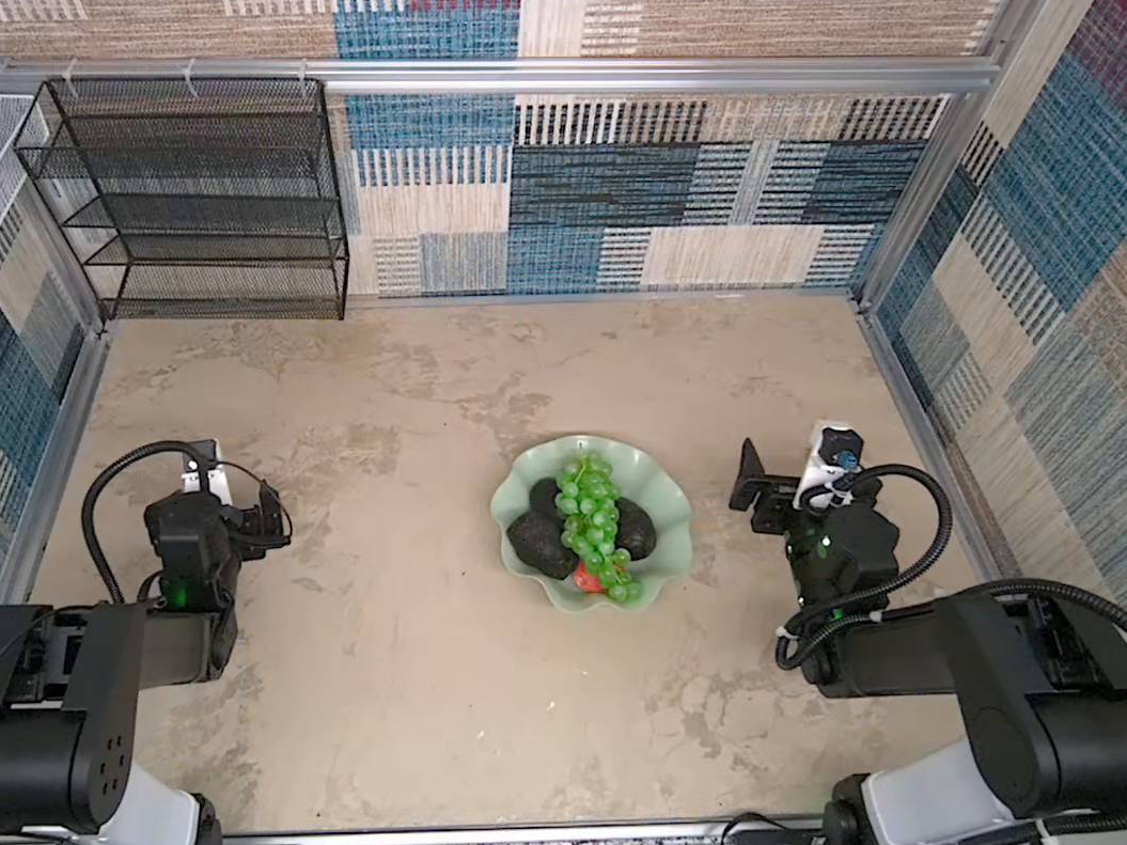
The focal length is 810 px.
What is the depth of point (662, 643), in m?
0.895
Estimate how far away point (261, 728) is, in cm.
85.0
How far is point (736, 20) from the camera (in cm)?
94.3
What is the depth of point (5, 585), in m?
1.008
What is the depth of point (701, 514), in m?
0.992
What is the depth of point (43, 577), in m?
0.975
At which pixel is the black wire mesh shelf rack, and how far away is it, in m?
(179, 198), 1.123 m
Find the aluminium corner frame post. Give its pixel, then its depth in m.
(925, 210), 1.125 m
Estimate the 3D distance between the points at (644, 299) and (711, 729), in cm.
63.4
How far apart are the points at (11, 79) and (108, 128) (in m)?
0.124
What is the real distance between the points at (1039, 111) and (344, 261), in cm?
86.8
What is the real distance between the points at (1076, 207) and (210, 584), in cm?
96.0
